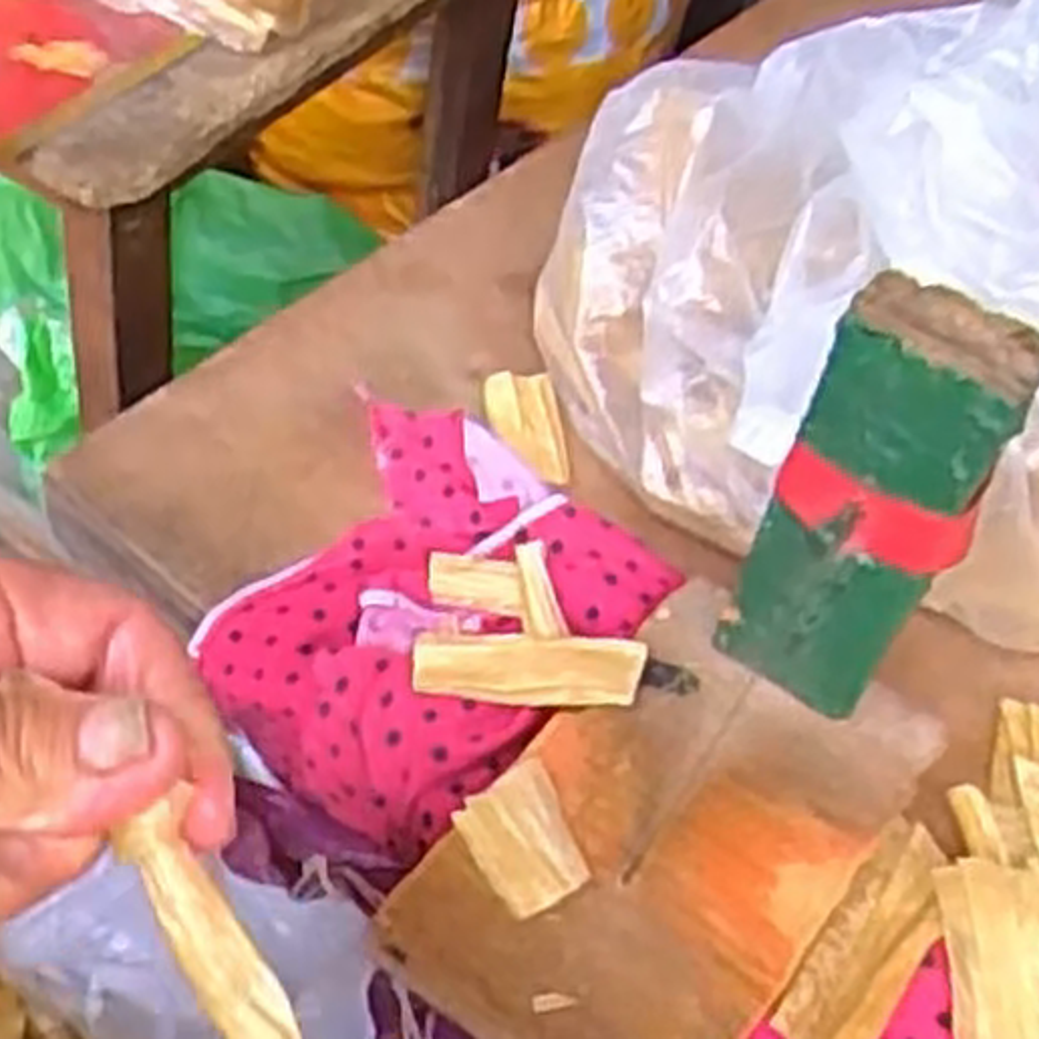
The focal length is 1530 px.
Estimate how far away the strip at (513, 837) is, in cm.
35.2
